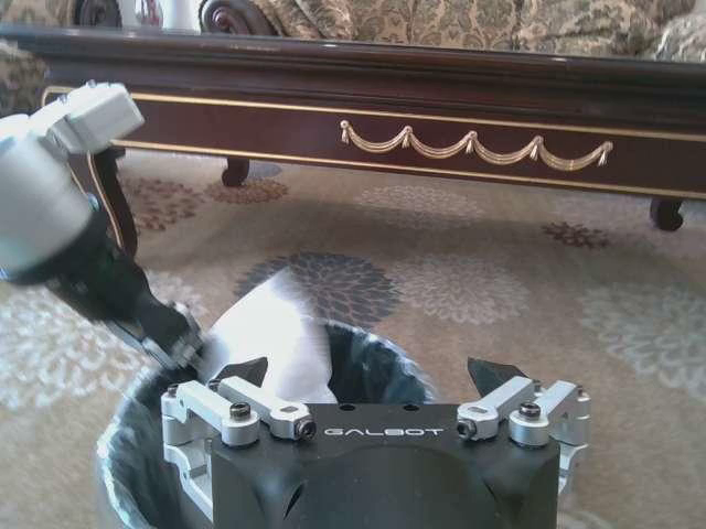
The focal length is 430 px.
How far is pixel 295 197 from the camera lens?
152.5 centimetres

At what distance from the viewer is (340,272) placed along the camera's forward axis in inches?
41.85

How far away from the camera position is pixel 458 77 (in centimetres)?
67.8

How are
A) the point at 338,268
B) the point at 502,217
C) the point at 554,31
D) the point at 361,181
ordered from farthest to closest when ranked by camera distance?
the point at 554,31, the point at 361,181, the point at 502,217, the point at 338,268

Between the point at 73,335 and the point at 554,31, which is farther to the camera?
the point at 554,31

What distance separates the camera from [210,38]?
709 mm

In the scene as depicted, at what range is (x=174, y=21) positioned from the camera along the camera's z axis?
2.62m

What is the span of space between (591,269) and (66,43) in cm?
126.9

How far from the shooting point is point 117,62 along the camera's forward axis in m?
0.76

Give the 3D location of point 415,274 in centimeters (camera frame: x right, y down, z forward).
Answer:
(16.7, 1.9, 107.4)

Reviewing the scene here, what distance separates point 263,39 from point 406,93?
0.25 m

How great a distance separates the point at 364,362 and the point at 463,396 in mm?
407

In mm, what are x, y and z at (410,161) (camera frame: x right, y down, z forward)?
(112, -189, 769)

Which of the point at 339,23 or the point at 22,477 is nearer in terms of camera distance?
the point at 22,477

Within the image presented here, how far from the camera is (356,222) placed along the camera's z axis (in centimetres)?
136.2

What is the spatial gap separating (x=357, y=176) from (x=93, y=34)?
1.17 metres

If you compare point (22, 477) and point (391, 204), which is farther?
point (391, 204)

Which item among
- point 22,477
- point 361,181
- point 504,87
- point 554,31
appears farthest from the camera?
point 554,31

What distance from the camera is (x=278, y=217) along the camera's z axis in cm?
136.0

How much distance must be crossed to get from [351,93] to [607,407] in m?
0.67

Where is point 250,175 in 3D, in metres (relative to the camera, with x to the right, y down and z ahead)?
(-0.390, -0.369, 1.737)

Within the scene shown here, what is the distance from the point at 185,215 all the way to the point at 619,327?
1197 mm

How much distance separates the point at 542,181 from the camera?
750 millimetres
